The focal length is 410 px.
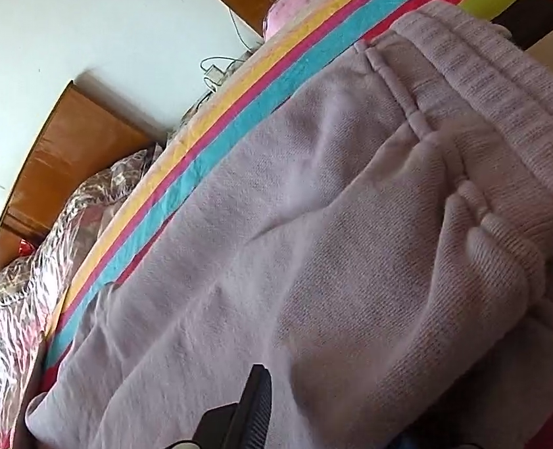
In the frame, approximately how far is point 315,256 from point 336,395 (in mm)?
46

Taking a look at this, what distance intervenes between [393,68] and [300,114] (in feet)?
0.163

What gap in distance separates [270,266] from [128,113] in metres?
1.659

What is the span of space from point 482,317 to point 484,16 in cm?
20.9

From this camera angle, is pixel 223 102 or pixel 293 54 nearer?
pixel 293 54

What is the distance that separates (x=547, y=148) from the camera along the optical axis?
0.311ft

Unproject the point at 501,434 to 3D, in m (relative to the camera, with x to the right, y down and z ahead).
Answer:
(0.057, 0.053, 0.082)

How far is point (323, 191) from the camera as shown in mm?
160

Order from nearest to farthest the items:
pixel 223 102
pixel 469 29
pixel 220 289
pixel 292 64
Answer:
pixel 469 29 → pixel 220 289 → pixel 292 64 → pixel 223 102

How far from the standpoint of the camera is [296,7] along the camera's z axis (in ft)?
3.129

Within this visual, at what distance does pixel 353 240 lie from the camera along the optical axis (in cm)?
12.0

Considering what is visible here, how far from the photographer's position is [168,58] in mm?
1508

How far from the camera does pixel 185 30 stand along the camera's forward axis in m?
1.450

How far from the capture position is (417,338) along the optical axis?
86 mm

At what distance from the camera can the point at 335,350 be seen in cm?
10.7

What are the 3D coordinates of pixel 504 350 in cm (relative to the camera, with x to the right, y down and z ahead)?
(5.7, 3.0, 8.6)

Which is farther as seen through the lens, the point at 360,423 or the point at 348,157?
the point at 348,157

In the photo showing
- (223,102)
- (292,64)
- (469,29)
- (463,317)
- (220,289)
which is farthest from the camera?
(223,102)

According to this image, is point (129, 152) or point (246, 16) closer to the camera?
point (246, 16)

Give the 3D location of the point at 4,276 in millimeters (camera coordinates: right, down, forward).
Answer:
(-1386, 207, 1708)

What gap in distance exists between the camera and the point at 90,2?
4.262 ft

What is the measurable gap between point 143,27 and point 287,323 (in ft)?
5.295

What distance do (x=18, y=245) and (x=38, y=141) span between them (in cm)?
59.1
